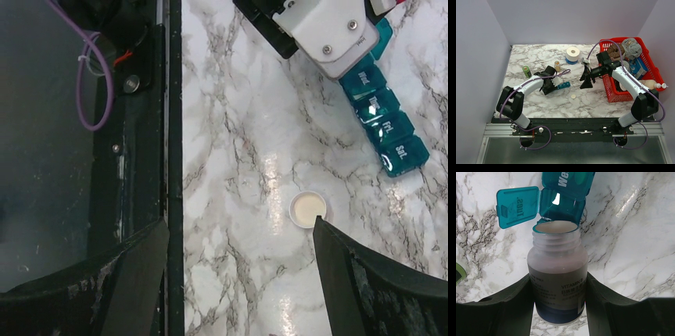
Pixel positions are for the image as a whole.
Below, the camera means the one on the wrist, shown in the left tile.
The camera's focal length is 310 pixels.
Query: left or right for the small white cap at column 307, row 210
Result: Right for the small white cap at column 307, row 210.
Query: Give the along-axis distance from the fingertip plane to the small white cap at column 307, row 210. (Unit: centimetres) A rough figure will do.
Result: The small white cap at column 307, row 210: 12 centimetres.
